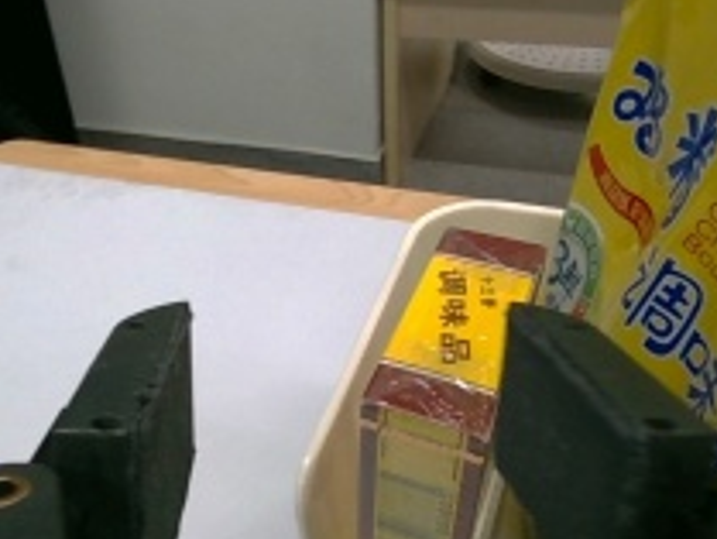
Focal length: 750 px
Q: Estimate the true distance between the yellow box at pixel (427, 482) and pixel (300, 18).
1: 559.4 cm 2: 276.0 cm 3: 136.1 cm
A: 3
Q: In this image, which is closer: pixel (300, 18) or pixel (698, 382)?
1: pixel (300, 18) 2: pixel (698, 382)
A: 2
Q: dist pixel (560, 451) to the tray at pixel (331, 482)?
1: 9.9 cm 2: 5.5 cm
A: 1
